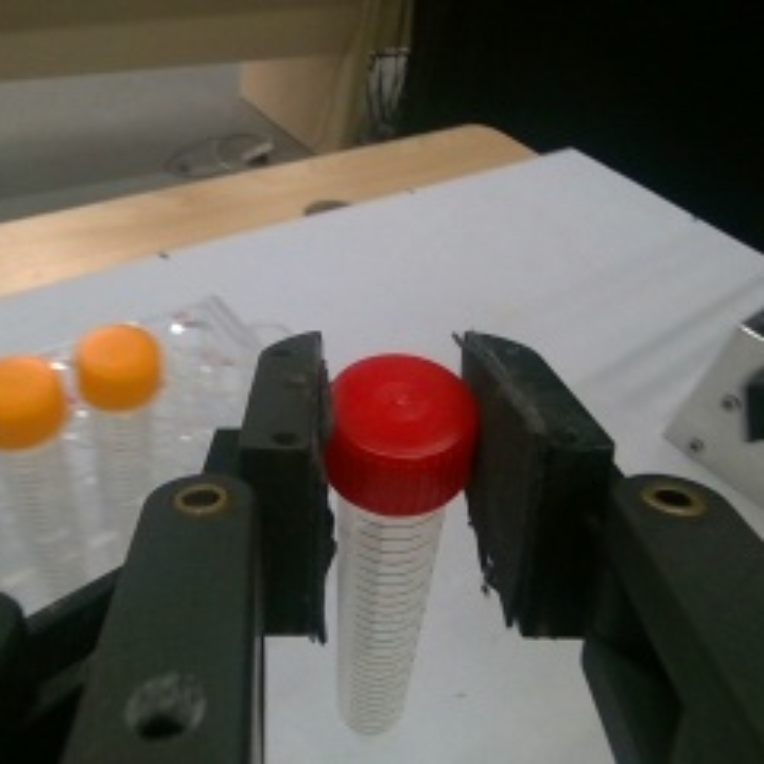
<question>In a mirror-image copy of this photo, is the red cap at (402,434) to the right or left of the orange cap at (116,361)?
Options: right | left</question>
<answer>left</answer>
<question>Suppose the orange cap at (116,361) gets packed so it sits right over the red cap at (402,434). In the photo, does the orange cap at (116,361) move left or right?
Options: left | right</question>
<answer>right</answer>
